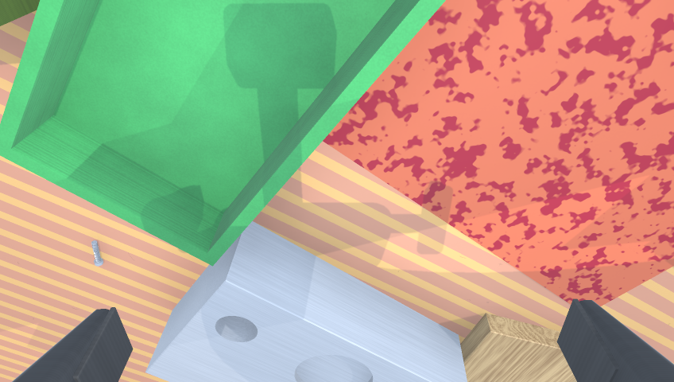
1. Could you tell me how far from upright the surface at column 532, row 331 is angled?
0°
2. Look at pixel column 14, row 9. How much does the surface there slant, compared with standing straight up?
0°
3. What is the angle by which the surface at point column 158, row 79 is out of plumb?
90°
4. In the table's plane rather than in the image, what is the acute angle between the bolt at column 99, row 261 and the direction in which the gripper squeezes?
79°
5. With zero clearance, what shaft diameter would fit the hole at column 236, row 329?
22mm
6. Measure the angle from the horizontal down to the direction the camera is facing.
53°
